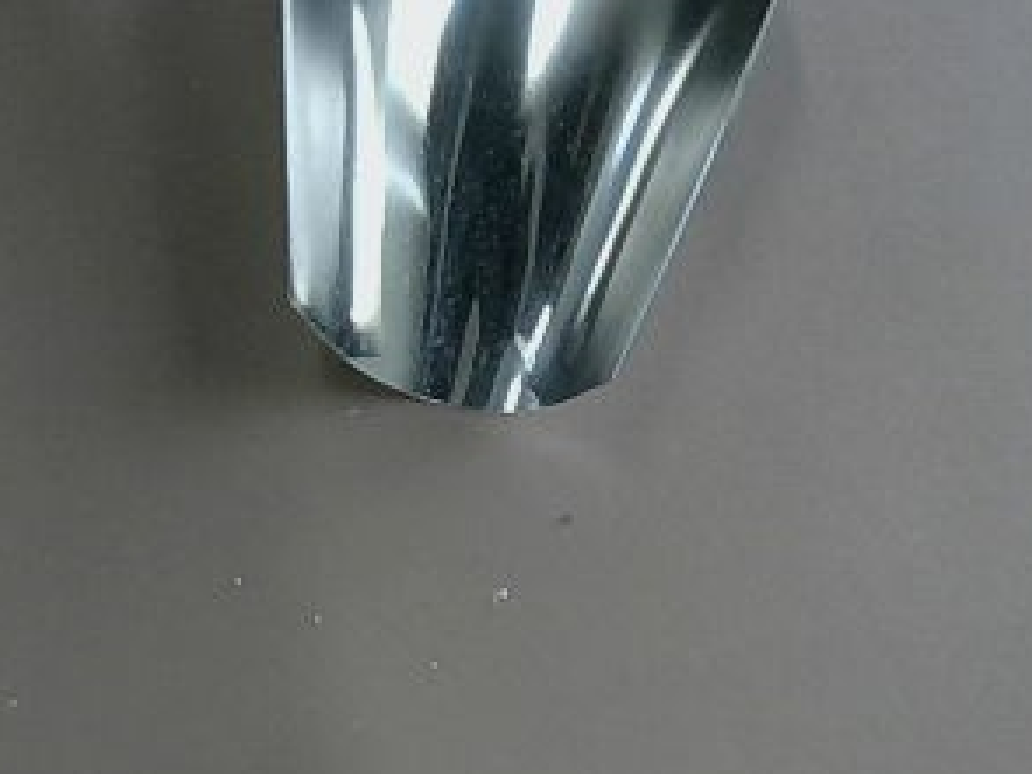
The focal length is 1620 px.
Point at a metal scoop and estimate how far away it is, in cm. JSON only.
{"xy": [522, 8], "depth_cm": 32.3}
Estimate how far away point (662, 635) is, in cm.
34.5
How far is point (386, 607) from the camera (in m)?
0.35
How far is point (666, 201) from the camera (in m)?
0.32
